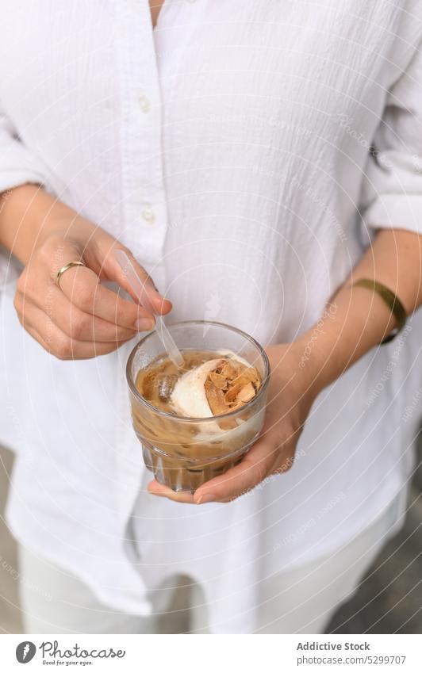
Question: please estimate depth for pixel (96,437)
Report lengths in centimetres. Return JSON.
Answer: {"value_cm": 70.6}

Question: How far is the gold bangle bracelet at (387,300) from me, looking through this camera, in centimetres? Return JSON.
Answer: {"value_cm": 64.5}

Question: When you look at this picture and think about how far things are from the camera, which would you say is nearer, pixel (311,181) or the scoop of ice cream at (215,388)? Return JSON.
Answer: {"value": "scoop of ice cream at (215,388)"}

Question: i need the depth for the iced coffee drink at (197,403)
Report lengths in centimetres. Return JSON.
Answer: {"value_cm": 51.9}

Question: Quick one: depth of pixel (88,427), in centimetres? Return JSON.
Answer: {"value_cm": 70.5}

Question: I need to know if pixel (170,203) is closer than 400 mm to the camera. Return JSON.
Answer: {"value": false}

